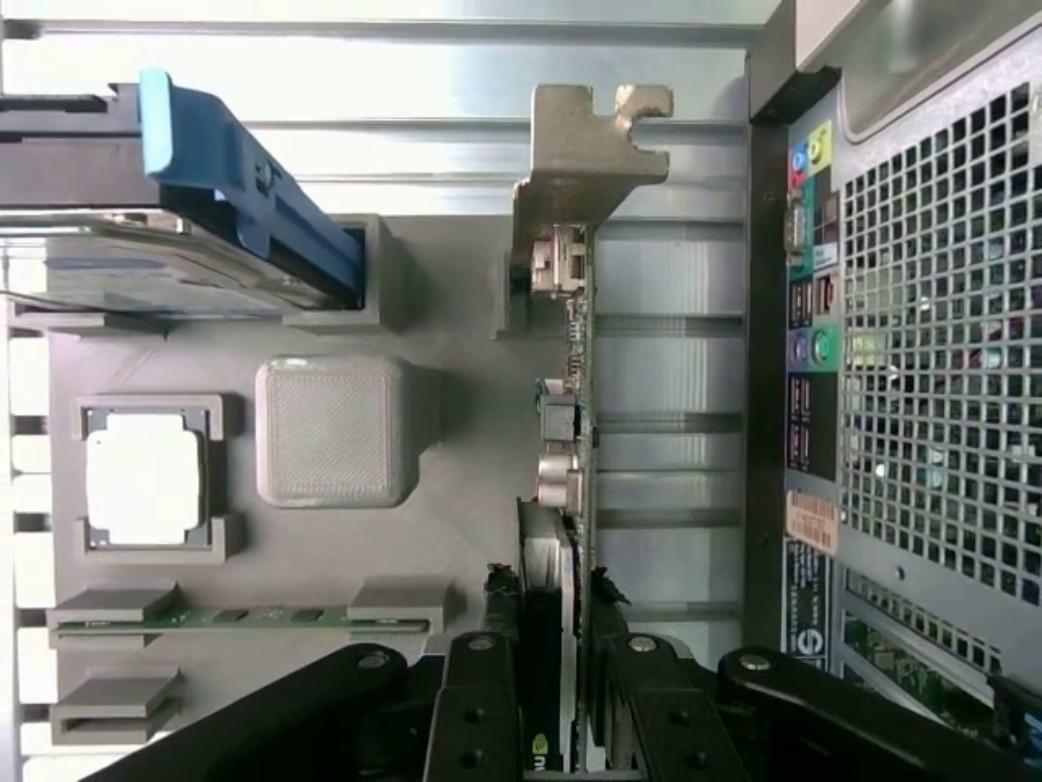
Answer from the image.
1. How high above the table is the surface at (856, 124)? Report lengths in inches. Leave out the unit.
2.5
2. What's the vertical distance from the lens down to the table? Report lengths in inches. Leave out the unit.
10.3
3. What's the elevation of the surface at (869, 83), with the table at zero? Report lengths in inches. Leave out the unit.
2.4
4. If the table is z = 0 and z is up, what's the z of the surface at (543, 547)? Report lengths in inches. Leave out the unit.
4.9
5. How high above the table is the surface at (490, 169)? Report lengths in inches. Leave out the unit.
0.0
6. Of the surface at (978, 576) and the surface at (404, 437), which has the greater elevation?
surface at (404, 437)
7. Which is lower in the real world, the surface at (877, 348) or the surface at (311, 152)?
surface at (311, 152)
